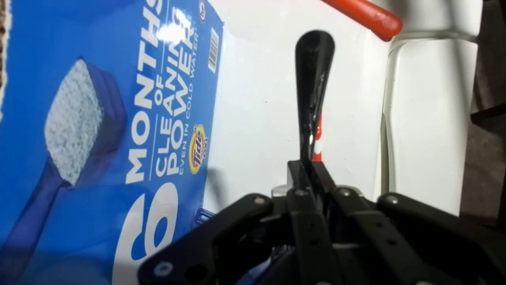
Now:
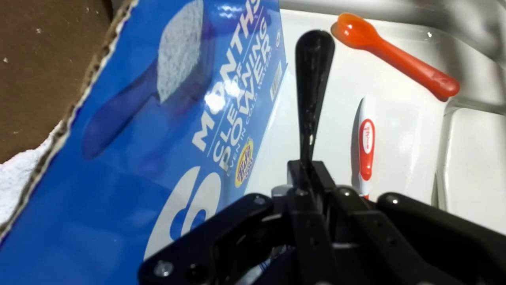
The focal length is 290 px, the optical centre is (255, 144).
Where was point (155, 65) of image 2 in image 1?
[50, 163]
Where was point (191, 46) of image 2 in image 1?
[88, 112]
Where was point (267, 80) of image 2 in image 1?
[201, 60]
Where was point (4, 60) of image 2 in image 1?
out of view
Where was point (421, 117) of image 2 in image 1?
[365, 63]
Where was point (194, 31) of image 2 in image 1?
[84, 96]
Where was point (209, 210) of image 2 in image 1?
[171, 216]
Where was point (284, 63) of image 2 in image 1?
[219, 27]
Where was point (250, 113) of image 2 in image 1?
[189, 107]
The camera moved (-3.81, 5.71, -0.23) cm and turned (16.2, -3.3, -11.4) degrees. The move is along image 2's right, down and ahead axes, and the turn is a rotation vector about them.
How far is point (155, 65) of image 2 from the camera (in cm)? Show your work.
In image 1: (50, 163)
Lens distortion: small
Without the rotation = (50, 163) rotated by (-16.2, 3.3, 11.4) degrees = (59, 206)
Parallax in y = 206 - 65 = 141 px
Pixels from centre = 206 - 144 = 62 px
Depth = (focal length × move down - pixels from centre × move ahead) / parallax = (290 × 5.71 - 62 × (-0.23)) / 141 = (1655.9 - (-14.26)) / 141 = 1670.16 / 141 = 11.8 cm
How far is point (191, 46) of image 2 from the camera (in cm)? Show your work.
In image 1: (88, 112)
Lens distortion: small
Without the rotation = (88, 112) rotated by (-16.2, 3.3, 11.4) degrees = (112, 164)
Parallax in y = 164 - 46 = 118 px
Pixels from centre = 164 - 144 = 20 px
Depth = (focal length × move down - pixels from centre × move ahead) / parallax = (290 × 5.71 - 20 × (-0.23)) / 118 = (1655.9 - (-4.6)) / 118 = 1660.5 / 118 = 14.1 cm
